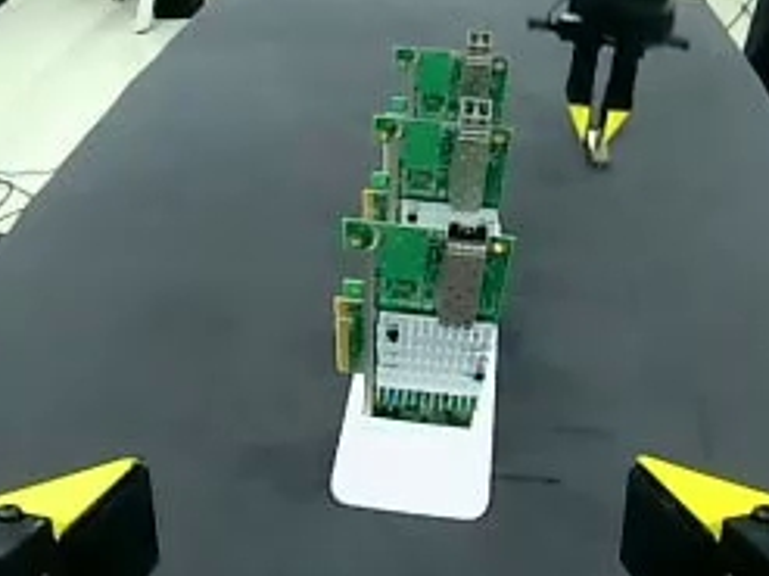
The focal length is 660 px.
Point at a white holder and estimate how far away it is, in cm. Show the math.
Location: (396, 465)
Edges: (339, 432), (491, 438)
Apparent span = sqrt((491 - 339)^2 + (438 - 432)^2) = 152 px
Real span ≈ 8.0 cm
Depth = focal length * real span / apparent span = 660 * 8.0 / 152 = 34.7 cm
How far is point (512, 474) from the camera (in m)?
0.325
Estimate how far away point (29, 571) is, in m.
0.065
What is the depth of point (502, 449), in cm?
33.6
